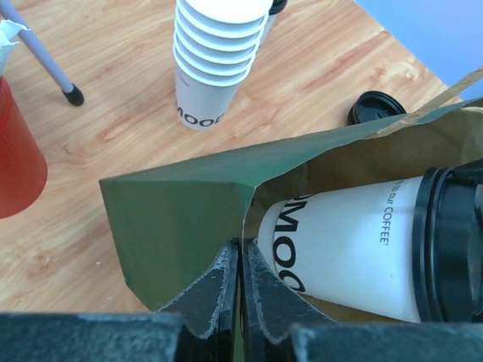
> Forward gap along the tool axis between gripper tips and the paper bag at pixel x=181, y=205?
3.3 centimeters
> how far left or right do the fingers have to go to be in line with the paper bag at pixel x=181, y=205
left by 3.0 centimeters
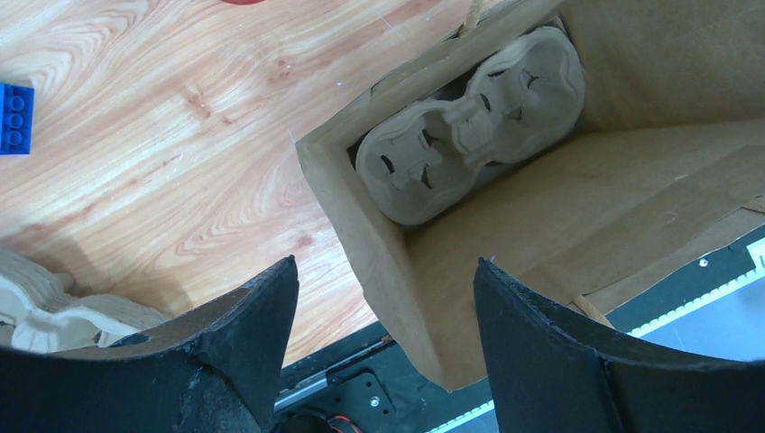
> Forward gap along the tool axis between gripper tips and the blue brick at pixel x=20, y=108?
22.6 centimeters
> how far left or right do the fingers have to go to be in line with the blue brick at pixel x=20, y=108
left by 34.4 centimeters
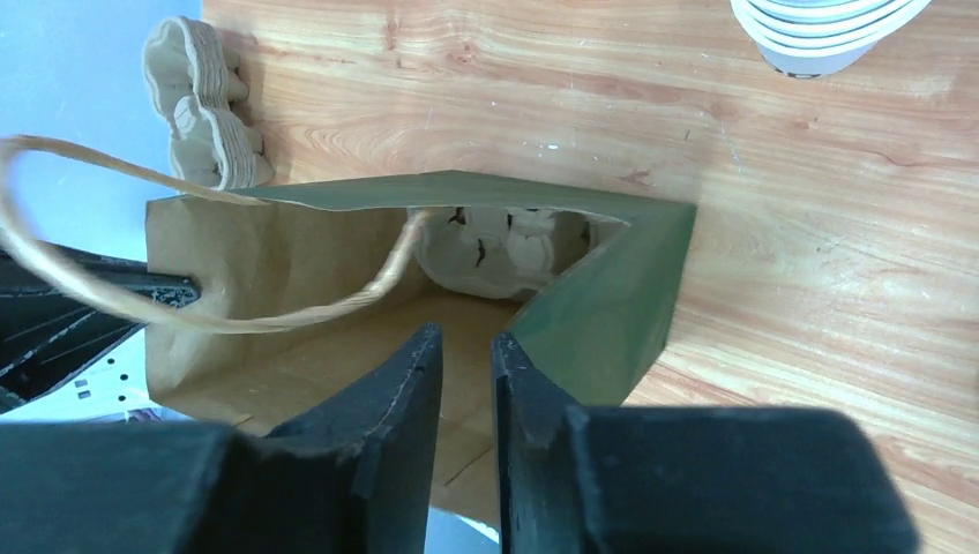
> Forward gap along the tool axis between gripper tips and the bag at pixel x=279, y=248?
10.3 centimeters
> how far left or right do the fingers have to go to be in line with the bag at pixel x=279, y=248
left by 10.8 centimeters
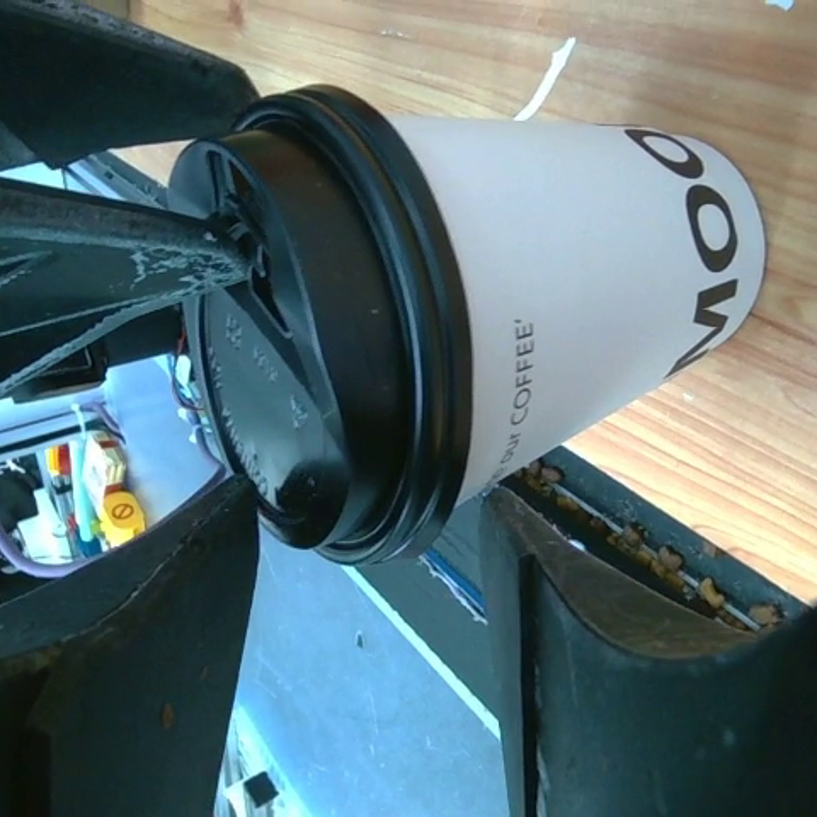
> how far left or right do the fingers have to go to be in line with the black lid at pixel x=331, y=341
left by 0.4 centimeters
